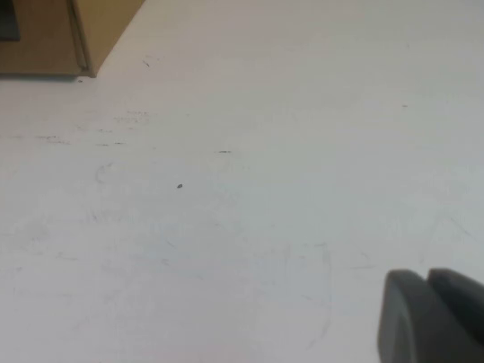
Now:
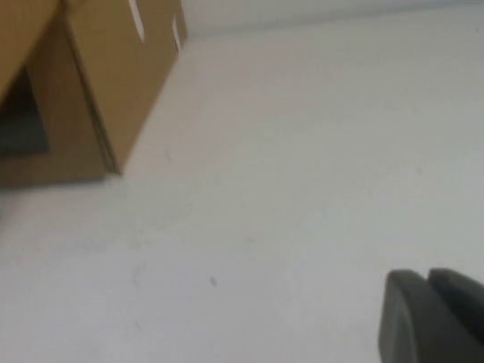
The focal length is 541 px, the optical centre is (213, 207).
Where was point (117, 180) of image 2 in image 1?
[89, 81]
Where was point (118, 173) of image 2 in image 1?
[92, 75]
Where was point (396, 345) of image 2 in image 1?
on the gripper
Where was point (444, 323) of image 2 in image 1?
on the gripper
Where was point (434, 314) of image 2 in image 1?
on the gripper
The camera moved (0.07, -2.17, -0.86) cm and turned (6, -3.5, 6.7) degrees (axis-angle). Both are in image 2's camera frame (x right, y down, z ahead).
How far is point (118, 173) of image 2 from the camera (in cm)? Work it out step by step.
Same point in image 1: (92, 75)
Lens distortion: small
Corrected for the turn = (92, 75) rotated by (-6, 3.5, -6.7) degrees = (117, 147)
Parallax in y = 147 − 173 = -26 px
Pixels from centre = 147 − 207 = -60 px
Depth = (focal length × move down − pixels from centre × move ahead) / parallax = (541 × (-2.17) − (-60) × (-0.86)) / (-26) = (-1173.97 − 51.6) / (-26) = -1225.57 / (-26) = 47.1 cm
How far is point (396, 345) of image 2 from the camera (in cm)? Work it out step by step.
Same point in image 1: it moves with the camera, so can't triangulate
Estimated depth ≈ 10.3 cm
